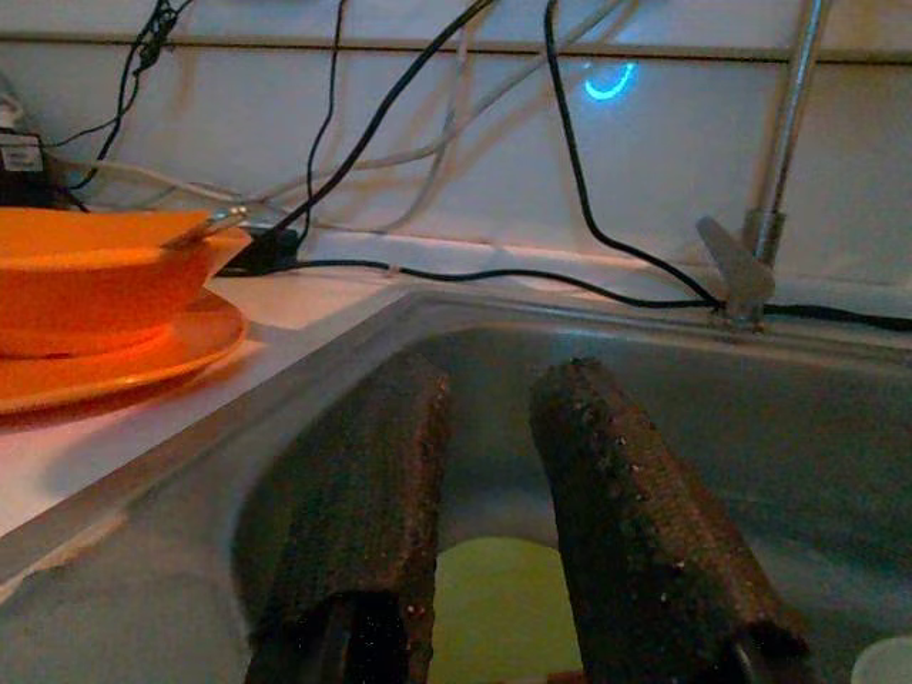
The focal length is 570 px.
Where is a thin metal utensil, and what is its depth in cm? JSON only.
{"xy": [230, 217], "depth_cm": 26.3}
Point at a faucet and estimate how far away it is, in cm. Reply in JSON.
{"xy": [745, 262], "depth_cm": 39.3}
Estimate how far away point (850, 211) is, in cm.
44.9
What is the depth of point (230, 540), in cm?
18.0
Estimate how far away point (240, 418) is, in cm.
24.3
